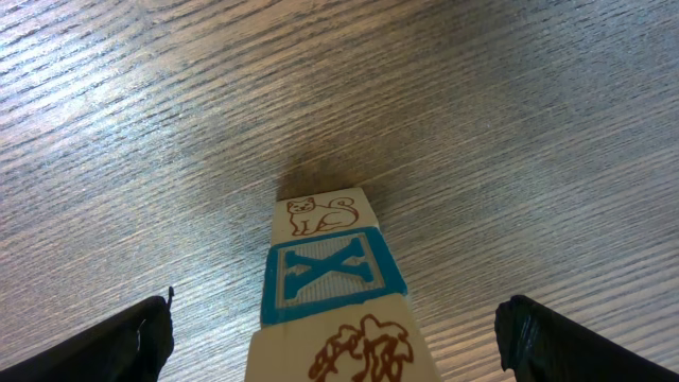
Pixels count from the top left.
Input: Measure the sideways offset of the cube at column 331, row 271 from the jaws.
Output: Something like 0.1 cm to the left.
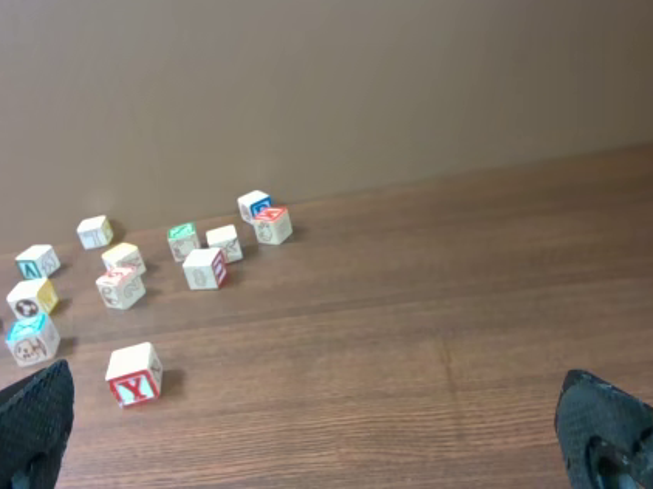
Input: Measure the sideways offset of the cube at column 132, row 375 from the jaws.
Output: Something like 13.3 cm to the left.
